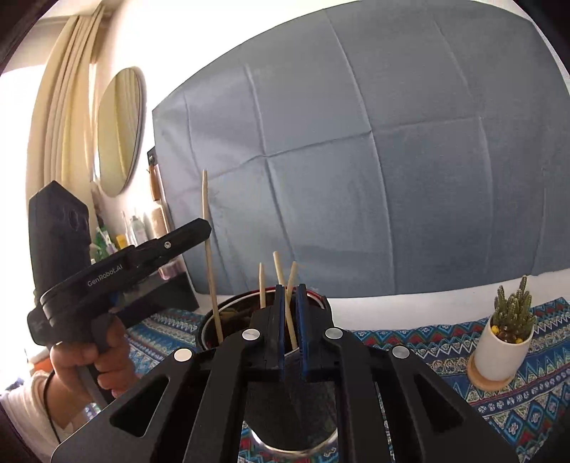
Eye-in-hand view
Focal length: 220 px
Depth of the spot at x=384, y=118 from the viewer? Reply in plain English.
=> The distance from the camera to the spot at x=384, y=118 is 0.298 metres.
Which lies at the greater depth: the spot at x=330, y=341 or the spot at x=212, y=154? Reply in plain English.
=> When the spot at x=330, y=341 and the spot at x=212, y=154 are compared by camera distance, the farther is the spot at x=212, y=154.
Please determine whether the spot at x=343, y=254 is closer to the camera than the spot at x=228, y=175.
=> yes
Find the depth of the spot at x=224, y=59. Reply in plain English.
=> From the viewpoint of this photo, the spot at x=224, y=59 is 0.383 metres away.
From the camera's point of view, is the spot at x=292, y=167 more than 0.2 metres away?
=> yes
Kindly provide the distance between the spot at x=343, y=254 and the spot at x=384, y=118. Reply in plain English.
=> The distance of the spot at x=343, y=254 from the spot at x=384, y=118 is about 0.259 metres.
